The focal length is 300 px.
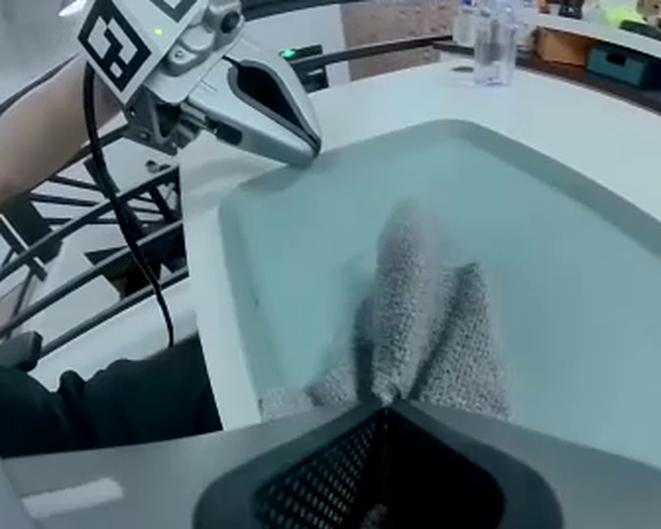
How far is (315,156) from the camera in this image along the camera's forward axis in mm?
235

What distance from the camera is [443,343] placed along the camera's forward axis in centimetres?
12.4

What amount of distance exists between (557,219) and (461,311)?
0.333ft

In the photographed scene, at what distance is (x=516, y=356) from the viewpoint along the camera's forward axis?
11.0 cm

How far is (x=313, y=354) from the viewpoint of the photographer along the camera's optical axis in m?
0.137

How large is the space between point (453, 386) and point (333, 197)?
159 millimetres

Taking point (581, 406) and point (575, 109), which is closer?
point (581, 406)

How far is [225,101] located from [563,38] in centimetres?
77.2

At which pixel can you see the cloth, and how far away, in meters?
(425, 313), 0.132 meters

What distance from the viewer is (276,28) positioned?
356.8 cm

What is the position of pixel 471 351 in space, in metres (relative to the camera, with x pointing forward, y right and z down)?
(0.119, 0.061, 0.039)

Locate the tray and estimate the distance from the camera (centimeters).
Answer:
(612, 293), 11.1 centimeters

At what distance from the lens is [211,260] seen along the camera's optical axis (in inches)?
7.47

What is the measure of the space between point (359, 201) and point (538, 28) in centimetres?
86.5

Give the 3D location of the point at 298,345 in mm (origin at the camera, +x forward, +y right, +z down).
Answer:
(143, -16, 39)

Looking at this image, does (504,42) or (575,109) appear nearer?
(575,109)

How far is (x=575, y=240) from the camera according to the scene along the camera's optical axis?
0.140 meters

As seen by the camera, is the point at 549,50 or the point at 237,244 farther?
the point at 549,50

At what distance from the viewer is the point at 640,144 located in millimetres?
191
